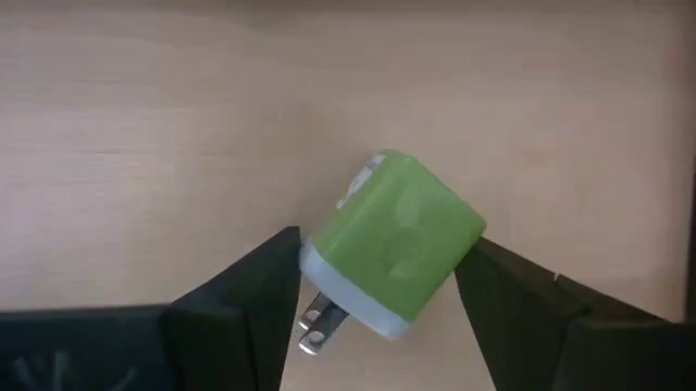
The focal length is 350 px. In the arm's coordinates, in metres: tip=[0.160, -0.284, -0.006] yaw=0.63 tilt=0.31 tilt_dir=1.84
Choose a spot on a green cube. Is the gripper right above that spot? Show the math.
Green cube: at (392, 232)
Going straight down, the gripper lands at: (381, 254)
Offset right in the image ≈ -0.002 m
Offset up in the image ≈ 0.010 m
Image right, in the arm's axes = (cos(yaw), sin(yaw)) = (cos(0.63), sin(0.63)) = (0.808, 0.589)
Image up, in the arm's axes = (-sin(yaw), cos(yaw)) = (-0.589, 0.808)
Move = offset right * image right + offset up * image up = -0.002 * (0.808, 0.589) + 0.010 * (-0.589, 0.808) = (-0.008, 0.007) m
New position = tip + move = (0.160, -0.284) + (-0.008, 0.007) = (0.152, -0.277) m
Length of the move = sqrt((-0.008)^2 + 0.007^2) = 0.011 m
Lined up (within 0.02 m)? 0.011 < 0.02, so yes
